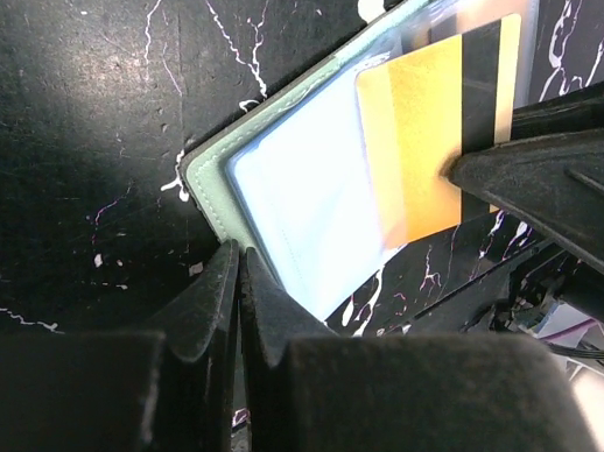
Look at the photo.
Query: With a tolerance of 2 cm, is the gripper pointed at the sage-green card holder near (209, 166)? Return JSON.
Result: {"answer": false}
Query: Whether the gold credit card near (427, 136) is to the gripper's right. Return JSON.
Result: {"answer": true}
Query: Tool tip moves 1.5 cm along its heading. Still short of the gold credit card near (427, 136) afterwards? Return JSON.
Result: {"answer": true}
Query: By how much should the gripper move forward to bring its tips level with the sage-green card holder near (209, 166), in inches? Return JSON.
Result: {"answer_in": 0.3}
